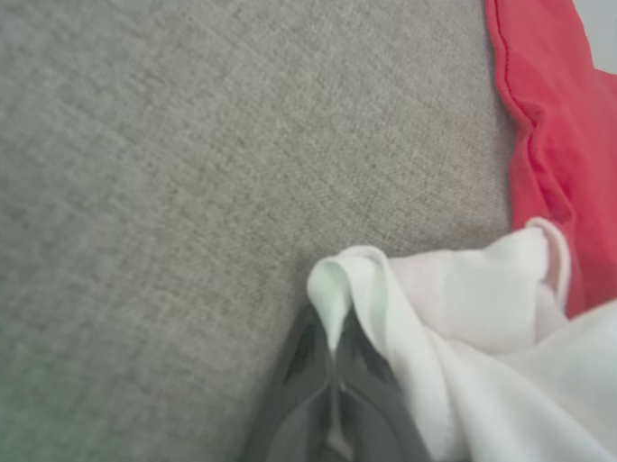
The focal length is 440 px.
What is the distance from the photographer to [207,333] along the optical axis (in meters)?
0.07

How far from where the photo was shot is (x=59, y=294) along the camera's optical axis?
0.07 metres

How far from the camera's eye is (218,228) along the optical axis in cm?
7.9

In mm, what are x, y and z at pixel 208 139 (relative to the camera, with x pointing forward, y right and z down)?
(83, -18, -17)

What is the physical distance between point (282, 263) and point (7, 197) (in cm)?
4.3

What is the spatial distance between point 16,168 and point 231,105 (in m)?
0.04

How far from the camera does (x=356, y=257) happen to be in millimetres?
86

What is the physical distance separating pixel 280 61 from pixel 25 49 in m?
0.05

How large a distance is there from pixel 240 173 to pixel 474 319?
0.180 ft

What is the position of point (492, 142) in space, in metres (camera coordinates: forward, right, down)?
(0.134, 0.056, -0.027)

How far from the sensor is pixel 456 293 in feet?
0.29

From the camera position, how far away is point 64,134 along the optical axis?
0.07 metres

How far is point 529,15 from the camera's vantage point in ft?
0.58

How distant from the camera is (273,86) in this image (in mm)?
94

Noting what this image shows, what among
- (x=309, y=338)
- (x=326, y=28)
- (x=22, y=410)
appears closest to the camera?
(x=22, y=410)

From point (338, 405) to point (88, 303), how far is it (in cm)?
4.2

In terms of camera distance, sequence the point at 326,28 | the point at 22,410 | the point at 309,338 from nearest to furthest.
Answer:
1. the point at 22,410
2. the point at 309,338
3. the point at 326,28

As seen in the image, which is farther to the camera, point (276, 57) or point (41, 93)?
point (276, 57)

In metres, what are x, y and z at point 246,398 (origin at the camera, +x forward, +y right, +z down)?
(0.073, -0.010, 0.028)

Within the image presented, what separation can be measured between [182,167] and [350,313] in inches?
1.58

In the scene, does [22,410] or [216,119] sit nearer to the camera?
[22,410]

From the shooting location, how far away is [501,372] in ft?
0.26
